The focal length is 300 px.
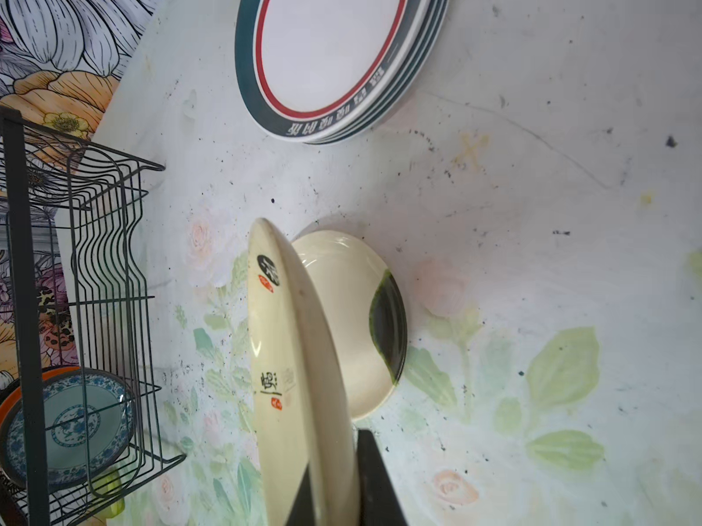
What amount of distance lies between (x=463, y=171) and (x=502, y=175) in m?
0.02

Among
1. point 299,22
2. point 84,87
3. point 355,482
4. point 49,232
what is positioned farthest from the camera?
point 49,232

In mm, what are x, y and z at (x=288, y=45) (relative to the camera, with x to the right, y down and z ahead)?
(-52, -169, 254)

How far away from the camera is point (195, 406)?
383 mm

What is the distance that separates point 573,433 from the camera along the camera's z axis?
173mm

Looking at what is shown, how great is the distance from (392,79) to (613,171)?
13.6 cm

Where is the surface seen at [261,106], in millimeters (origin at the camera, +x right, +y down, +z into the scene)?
(-78, -125, 258)

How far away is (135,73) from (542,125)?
0.56m

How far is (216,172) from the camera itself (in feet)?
1.17

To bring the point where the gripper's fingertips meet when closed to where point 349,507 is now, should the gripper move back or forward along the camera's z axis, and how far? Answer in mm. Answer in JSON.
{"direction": "back", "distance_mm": 30}

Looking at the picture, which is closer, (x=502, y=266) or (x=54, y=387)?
(x=502, y=266)

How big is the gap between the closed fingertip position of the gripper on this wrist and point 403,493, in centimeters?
18.4

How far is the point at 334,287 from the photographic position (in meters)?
0.26

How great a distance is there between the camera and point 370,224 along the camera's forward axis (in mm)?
244

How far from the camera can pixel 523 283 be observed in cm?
18.8

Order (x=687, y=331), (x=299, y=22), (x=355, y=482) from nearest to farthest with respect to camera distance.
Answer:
(x=355, y=482)
(x=687, y=331)
(x=299, y=22)

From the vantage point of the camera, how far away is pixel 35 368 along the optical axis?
0.27m

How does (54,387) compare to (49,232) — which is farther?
(49,232)

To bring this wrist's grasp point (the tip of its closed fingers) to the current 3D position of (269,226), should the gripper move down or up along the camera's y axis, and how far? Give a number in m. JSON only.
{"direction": "up", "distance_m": 0.068}

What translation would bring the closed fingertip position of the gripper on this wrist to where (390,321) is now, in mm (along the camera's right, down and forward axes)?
(33, -13, 130)

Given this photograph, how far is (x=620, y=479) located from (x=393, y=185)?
21.7cm

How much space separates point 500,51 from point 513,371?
191 mm

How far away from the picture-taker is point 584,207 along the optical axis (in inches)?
6.81

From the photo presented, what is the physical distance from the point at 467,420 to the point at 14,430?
56.5cm

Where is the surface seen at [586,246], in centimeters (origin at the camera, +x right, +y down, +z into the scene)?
(13.4, -0.9, 17.2)

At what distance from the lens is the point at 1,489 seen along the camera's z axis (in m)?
0.38

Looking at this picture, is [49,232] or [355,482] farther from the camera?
[49,232]
